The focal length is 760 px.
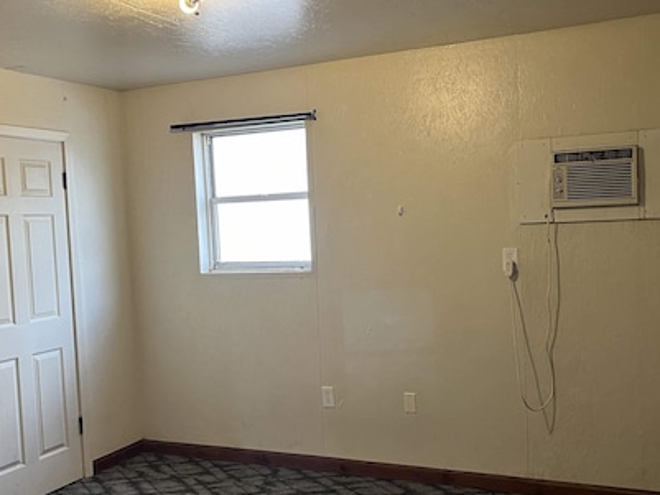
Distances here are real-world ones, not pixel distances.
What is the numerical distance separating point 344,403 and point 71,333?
5.53 feet

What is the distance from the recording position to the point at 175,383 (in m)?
4.96

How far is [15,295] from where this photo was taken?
414 cm

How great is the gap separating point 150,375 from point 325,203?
1.73m

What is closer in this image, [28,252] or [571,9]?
[571,9]

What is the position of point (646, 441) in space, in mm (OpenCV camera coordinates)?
(1545, 951, 3713)

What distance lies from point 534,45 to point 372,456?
2.42 metres

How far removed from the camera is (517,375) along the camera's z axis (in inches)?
156

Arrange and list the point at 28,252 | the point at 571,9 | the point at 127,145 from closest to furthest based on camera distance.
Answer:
the point at 571,9 < the point at 28,252 < the point at 127,145

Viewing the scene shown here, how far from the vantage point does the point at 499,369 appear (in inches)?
158

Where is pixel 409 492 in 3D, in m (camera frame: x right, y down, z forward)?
(0.43, 1.34, 4.10)

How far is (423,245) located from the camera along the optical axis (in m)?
4.17

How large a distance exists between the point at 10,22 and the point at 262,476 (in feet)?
9.19

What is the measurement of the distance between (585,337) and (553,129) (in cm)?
106

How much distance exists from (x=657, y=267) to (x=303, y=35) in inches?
80.0

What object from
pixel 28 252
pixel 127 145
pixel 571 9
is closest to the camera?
pixel 571 9

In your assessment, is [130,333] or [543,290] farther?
[130,333]

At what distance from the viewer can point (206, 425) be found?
4879 millimetres

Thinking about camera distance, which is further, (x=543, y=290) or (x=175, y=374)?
(x=175, y=374)

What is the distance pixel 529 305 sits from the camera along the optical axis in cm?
392

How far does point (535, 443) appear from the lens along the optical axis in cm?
396

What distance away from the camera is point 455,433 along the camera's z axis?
4162 mm

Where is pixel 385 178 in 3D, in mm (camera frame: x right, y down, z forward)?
(311, -383, 4255)
